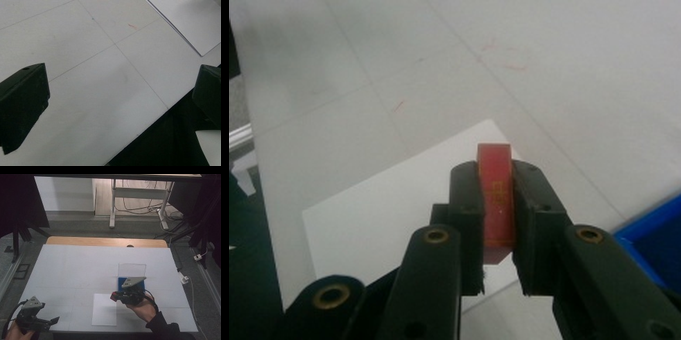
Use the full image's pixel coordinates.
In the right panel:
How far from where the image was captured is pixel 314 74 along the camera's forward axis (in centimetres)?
28.8

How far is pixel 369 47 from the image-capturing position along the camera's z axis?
0.974 feet

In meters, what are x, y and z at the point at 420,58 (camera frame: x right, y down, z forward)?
(-0.031, -0.100, 0.278)

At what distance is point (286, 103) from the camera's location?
0.272m

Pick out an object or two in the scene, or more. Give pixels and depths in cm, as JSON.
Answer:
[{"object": "small flat red block", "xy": [495, 197], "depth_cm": 9.5}]

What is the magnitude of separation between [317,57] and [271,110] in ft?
0.225

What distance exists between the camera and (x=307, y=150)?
242 mm

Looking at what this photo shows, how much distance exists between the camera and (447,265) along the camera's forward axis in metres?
0.062

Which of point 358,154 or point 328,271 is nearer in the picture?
point 328,271

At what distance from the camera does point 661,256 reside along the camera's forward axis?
5.87 inches

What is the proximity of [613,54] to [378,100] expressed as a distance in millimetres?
199

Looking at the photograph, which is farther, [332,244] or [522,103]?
[522,103]

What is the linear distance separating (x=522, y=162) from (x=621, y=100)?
0.519 feet

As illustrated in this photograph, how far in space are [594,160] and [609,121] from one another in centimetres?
3.7

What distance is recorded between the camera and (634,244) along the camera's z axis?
6.08 inches

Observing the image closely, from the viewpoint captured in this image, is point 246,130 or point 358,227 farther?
point 246,130

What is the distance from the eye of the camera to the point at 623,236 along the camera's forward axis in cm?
15.6

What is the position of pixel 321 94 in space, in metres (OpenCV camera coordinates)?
(-0.117, -0.067, 0.273)
